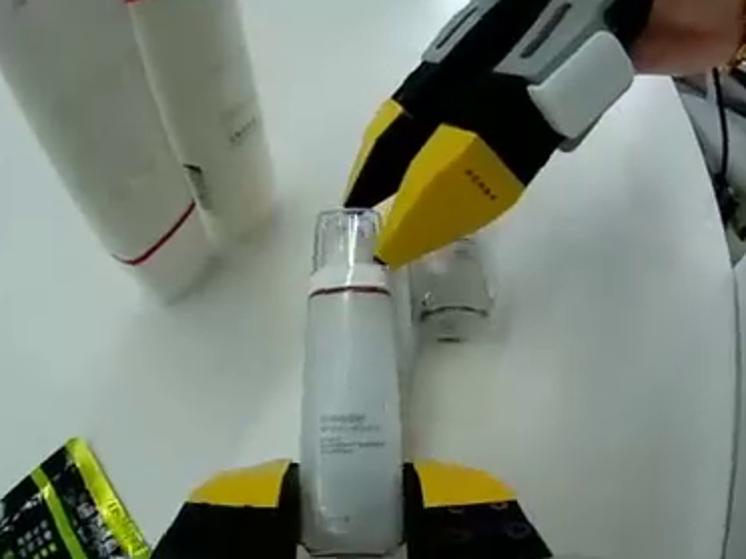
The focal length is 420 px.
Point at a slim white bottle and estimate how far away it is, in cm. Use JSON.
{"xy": [351, 413], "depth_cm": 10.5}
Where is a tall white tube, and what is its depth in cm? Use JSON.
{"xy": [65, 43], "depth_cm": 8.9}
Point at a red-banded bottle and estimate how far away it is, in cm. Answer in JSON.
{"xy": [195, 63], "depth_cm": 13.2}
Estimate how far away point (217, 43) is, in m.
0.135
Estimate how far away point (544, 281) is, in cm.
16.8
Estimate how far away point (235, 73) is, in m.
0.149
